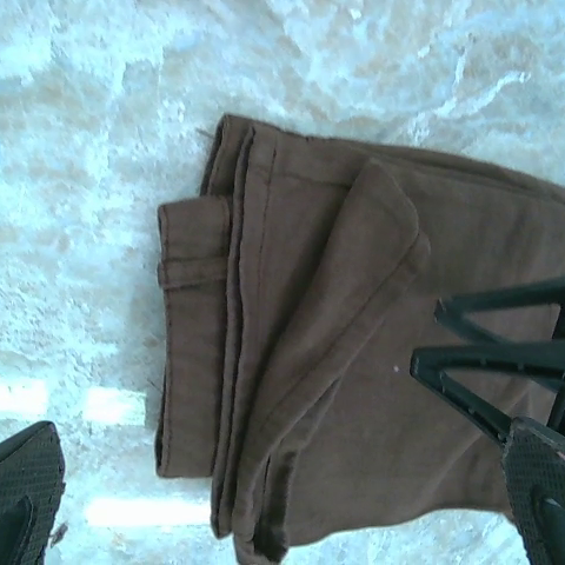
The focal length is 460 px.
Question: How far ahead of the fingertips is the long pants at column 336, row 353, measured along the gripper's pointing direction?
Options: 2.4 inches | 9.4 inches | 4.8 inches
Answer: 4.8 inches

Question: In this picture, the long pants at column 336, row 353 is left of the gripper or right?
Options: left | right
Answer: right

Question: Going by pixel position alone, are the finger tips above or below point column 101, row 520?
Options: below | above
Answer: above

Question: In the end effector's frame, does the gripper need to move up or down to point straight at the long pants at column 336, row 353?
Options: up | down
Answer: down

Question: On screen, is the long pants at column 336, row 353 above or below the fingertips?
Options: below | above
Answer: above

